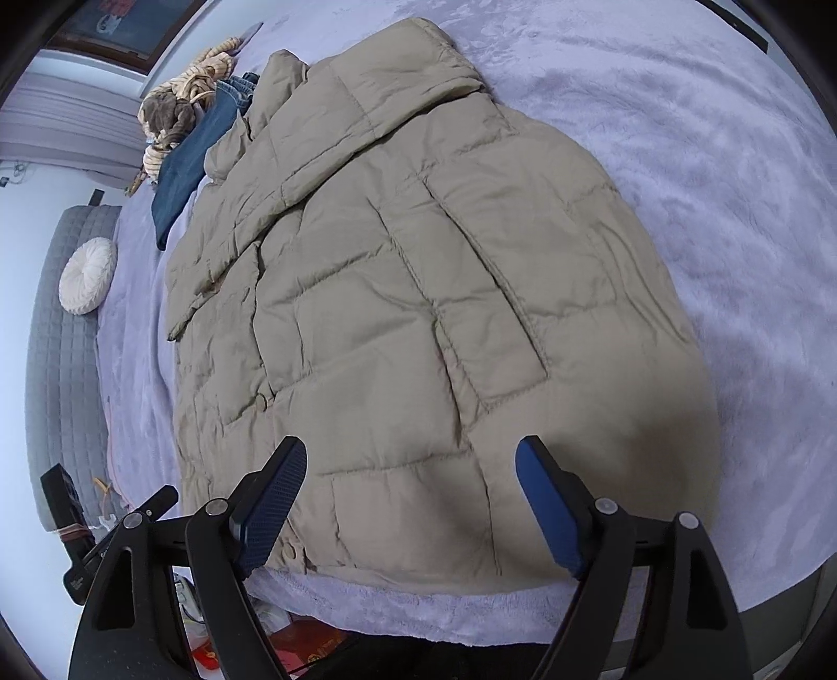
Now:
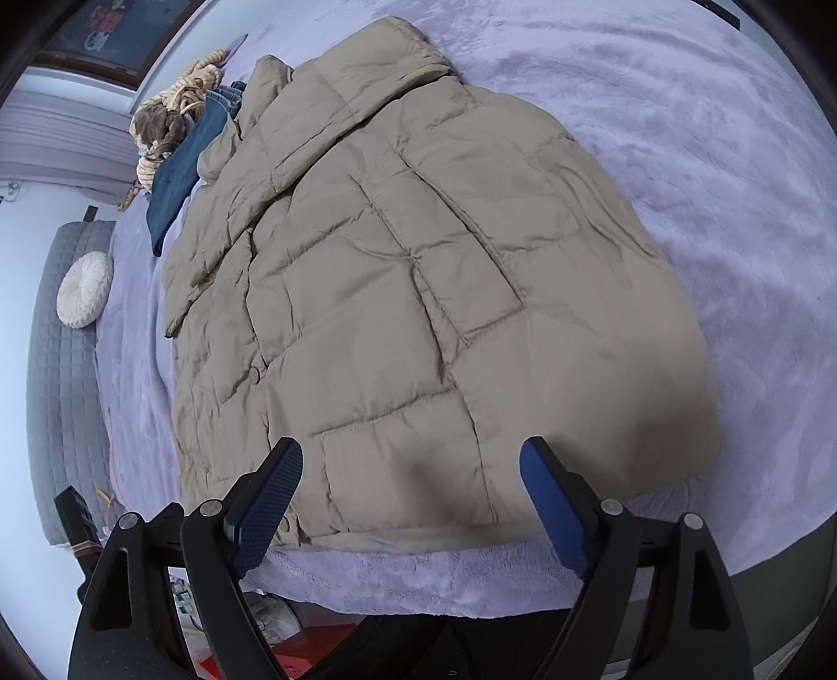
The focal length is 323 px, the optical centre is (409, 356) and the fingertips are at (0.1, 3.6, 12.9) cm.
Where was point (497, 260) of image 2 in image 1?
[525, 324]
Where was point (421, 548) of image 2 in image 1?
[425, 590]
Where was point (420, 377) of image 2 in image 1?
[436, 437]
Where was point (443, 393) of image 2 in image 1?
[458, 454]
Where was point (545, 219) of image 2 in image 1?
[580, 284]
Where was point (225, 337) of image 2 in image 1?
[231, 358]
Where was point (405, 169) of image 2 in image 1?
[430, 200]
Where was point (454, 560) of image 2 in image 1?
[456, 600]
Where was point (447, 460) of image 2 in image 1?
[457, 517]
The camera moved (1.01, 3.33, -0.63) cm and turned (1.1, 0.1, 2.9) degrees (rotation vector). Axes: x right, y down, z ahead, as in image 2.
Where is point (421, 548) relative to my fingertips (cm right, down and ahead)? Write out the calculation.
Same point in image 1: (425, 590)
Lens distortion: too large to triangulate
Depth ~ 15.8 cm
Right of the camera ~ 0.7 cm
Down from the camera ~ 10.7 cm
From the fingertips = (right, down, depth) - fingertips = (0.7, 10.7, 15.8) - (0.1, 3.6, 12.9) = (0.6, 7.1, 2.9) cm
Between the fingers? no
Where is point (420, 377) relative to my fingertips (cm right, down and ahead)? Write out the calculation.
Same point in image 1: (436, 437)
Lens distortion: small
Without the rotation = (436, 437) rotated by (-1.1, -0.1, -2.9) degrees = (440, 442)
Parallax in y = 442 - 377 = 65 px
Pixels from centre = 442 - 356 = 86 px
Depth = (focal length * move down - pixels from centre * move ahead) / parallax = (323 * 3.33 - 86 * (-0.63)) / 65 = (1075.59 - (-54.18)) / 65 = 1129.77 / 65 = 17.4 cm
Right of the camera = (x - centre x) * depth / focal length = (420 - 409) * 17.4 / 323 = 0.6 cm
Down from the camera = (y - centre y) * depth / focal length = (377 - 356) * 17.4 / 323 = 1.1 cm
From the fingertips = (right, down, depth) - fingertips = (0.6, 1.1, 17.4) - (0.1, 3.6, 12.9) = (0.5, -2.5, 4.5) cm
Between the fingers? no
